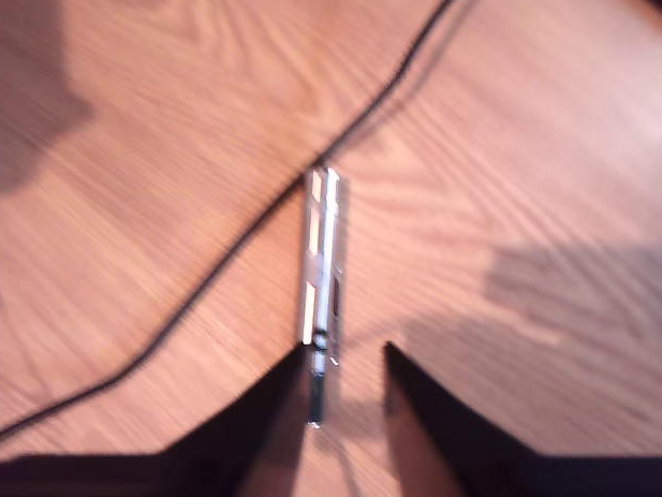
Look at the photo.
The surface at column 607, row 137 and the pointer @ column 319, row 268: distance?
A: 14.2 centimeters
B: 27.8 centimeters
A
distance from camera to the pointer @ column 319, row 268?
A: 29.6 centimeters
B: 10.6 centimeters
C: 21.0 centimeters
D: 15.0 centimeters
C
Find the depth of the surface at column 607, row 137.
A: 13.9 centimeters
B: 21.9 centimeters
B
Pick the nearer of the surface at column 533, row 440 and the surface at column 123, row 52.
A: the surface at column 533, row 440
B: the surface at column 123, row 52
A
